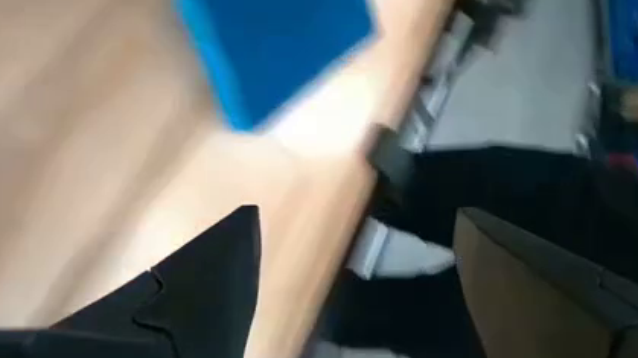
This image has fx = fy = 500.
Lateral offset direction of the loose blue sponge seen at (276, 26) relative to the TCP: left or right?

Left.

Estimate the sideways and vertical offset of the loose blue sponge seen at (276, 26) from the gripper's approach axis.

Left by 31 millimeters and up by 29 millimeters.

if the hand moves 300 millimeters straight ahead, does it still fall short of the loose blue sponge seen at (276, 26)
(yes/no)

No.

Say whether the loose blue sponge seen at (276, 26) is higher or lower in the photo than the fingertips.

Higher.

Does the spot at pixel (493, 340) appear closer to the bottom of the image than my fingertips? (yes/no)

Yes.

